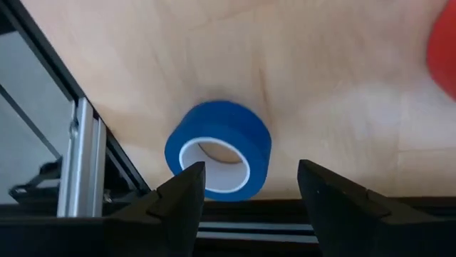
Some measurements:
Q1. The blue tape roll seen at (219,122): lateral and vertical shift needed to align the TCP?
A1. left by 0.6 inches, up by 0.7 inches

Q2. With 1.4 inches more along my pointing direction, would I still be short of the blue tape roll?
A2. no

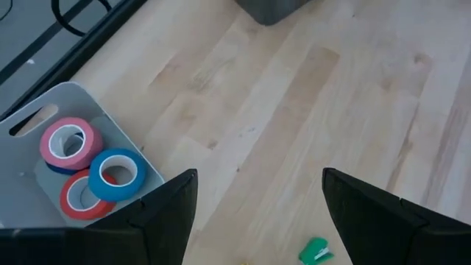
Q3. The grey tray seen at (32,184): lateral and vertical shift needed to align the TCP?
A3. left by 10.3 inches, down by 3.9 inches

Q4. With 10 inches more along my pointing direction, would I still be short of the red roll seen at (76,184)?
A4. no

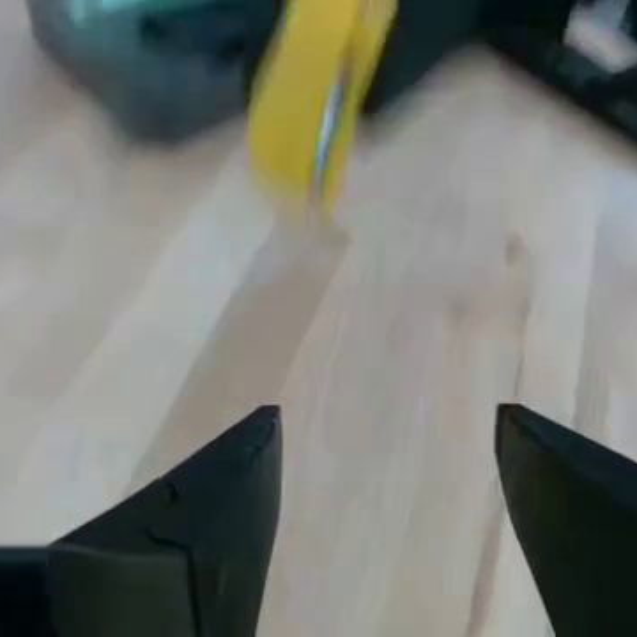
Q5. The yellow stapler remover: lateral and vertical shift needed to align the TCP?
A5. left by 0.5 inches, up by 2.5 inches

